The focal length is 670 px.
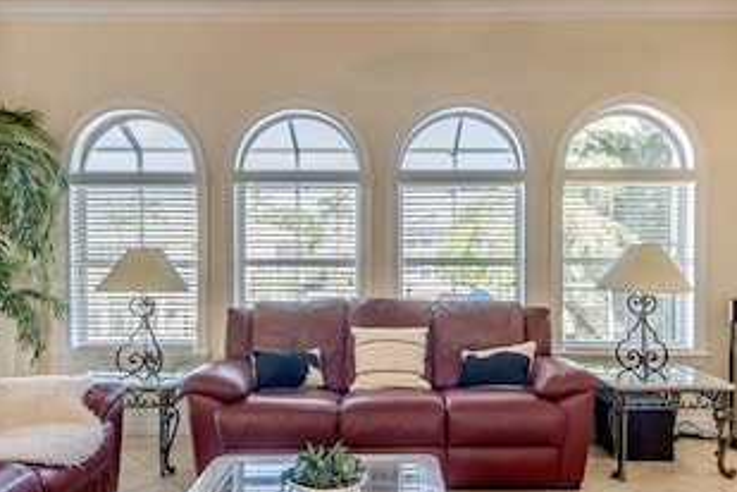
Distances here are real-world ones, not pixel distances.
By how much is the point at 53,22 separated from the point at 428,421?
3.88 m

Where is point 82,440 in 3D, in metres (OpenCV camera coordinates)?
(-1.28, 0.88, 2.95)

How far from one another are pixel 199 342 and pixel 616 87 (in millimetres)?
3564

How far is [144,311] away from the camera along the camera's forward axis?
468 cm

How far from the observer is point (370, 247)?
490 centimetres

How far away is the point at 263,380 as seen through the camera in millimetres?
3968

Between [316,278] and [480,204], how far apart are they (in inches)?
52.6

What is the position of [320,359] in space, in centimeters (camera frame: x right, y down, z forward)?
(-31, 73, 422)

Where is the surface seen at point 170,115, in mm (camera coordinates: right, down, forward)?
(-1444, -937, 4914)

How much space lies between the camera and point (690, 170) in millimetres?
4866

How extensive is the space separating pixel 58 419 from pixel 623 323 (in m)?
3.82

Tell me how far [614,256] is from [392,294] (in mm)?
1664

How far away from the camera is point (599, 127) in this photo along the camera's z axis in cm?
496

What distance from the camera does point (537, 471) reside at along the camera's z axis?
3.60m

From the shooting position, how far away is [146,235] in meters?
4.97

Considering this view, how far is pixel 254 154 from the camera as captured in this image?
16.3 ft

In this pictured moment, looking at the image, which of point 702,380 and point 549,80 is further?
point 549,80

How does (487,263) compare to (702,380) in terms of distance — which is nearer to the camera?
(702,380)

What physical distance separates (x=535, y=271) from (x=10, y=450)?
3494 mm

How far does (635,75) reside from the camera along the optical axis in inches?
191
